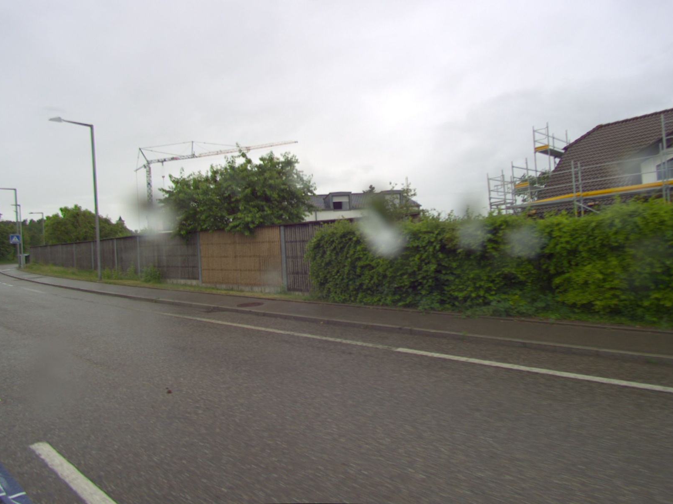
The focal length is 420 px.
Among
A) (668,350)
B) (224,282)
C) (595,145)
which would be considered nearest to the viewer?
(668,350)

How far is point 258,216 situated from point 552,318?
10759 millimetres

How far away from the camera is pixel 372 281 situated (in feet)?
35.9

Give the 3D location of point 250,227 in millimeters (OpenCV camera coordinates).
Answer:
(-3274, -892, 15704)

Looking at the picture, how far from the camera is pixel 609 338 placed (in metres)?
8.03

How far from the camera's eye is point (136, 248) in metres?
21.3

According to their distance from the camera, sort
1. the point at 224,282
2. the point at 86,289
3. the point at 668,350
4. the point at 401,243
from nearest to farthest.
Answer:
the point at 668,350 → the point at 401,243 → the point at 224,282 → the point at 86,289

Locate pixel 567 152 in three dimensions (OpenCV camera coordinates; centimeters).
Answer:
(1170, -491, 2191)

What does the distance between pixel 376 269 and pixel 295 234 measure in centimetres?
517

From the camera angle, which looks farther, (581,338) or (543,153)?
(543,153)

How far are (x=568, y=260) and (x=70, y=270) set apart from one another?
113 ft

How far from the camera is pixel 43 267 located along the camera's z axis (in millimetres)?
35135

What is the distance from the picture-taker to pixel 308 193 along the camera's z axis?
59.7ft

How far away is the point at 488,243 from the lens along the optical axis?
9.14m

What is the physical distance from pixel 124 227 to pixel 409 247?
1582 inches

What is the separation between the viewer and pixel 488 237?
9132 millimetres

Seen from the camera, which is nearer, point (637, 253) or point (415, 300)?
point (637, 253)

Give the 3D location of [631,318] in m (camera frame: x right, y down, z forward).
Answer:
(5.38, 1.18, 7.95)

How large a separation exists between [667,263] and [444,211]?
4.17 metres

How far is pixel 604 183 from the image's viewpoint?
18039 mm

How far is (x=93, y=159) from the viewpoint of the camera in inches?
840

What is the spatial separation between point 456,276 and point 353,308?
264 centimetres

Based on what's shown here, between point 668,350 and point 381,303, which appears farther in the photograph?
point 381,303
